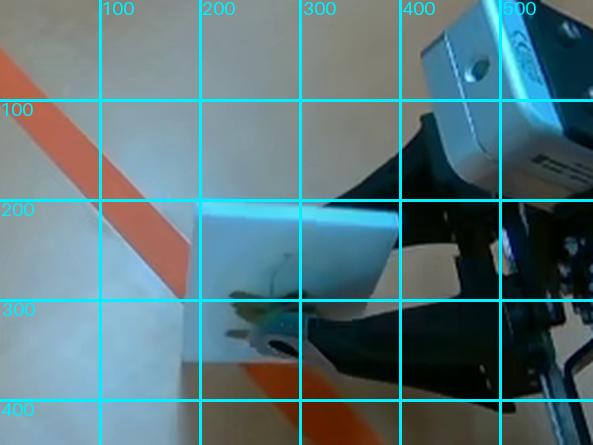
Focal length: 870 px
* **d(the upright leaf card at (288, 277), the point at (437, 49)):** 8.9 centimetres.
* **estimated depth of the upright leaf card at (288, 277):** 27.7 centimetres.
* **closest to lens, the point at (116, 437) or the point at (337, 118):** The point at (116, 437).
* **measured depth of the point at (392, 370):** 27.0 centimetres.
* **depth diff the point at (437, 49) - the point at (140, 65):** -18.7 centimetres.
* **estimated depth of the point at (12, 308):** 32.3 centimetres.
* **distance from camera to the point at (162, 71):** 41.0 centimetres.
